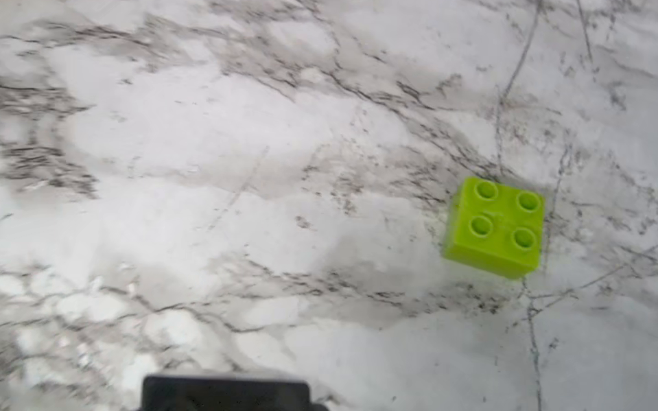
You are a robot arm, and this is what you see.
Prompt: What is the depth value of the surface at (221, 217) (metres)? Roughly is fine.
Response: Looks like 0.23 metres.

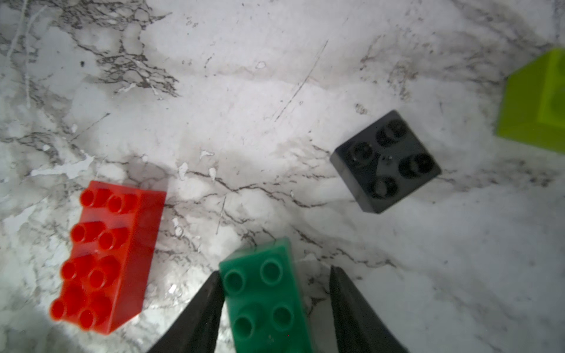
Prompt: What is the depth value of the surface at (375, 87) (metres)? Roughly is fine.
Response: Looks like 0.11 metres.

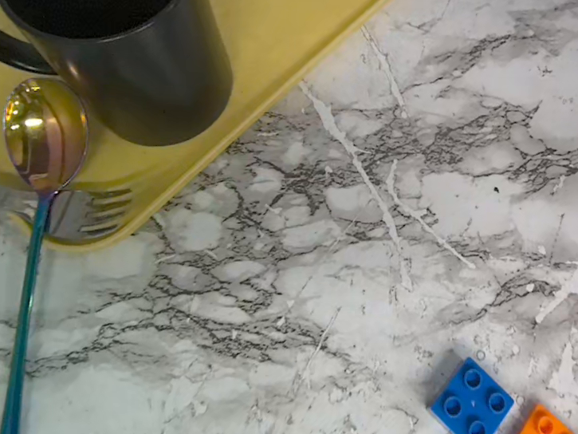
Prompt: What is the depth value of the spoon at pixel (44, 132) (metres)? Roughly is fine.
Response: Looks like 0.30 metres.

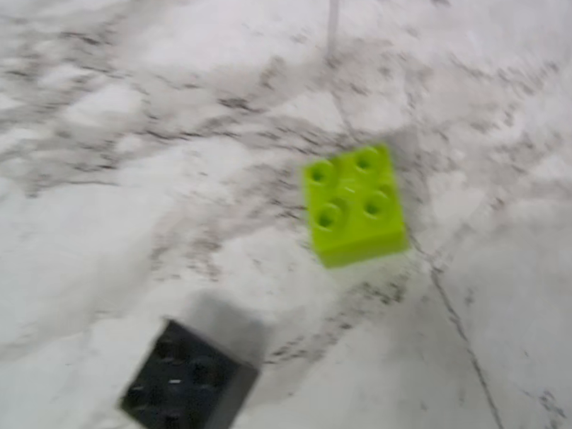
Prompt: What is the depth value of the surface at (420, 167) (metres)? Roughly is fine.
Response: Looks like 0.18 metres.

